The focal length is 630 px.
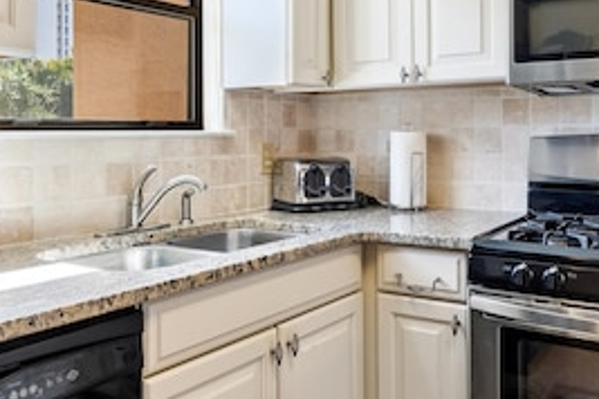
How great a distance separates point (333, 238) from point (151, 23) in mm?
1118

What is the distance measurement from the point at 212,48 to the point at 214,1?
194 millimetres

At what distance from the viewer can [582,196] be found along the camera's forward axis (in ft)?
7.15

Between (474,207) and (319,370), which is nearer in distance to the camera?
(319,370)

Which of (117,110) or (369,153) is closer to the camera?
(117,110)

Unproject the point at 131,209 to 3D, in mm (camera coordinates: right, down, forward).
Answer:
(-543, 27, 2118)

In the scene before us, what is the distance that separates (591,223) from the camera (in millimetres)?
2072

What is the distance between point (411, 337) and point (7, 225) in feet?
4.07

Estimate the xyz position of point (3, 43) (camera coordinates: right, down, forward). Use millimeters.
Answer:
(-669, -360, 1468)

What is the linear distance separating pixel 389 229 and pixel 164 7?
1199 mm

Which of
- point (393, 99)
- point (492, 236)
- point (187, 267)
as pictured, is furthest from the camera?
point (393, 99)

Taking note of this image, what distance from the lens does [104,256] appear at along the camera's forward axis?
1.91 meters

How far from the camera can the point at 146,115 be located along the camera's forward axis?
2343 mm

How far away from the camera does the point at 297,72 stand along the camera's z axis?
2.36 m

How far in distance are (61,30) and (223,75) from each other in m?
0.64

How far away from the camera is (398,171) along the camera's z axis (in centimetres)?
245

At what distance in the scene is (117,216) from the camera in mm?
2104

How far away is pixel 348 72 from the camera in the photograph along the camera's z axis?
2.48m

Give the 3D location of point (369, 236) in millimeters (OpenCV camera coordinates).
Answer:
(230, 114, 2024)

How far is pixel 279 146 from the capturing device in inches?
108

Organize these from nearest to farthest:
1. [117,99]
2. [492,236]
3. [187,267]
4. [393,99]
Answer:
[187,267]
[492,236]
[117,99]
[393,99]

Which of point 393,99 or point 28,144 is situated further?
point 393,99

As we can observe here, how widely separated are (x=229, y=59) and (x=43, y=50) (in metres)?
0.72
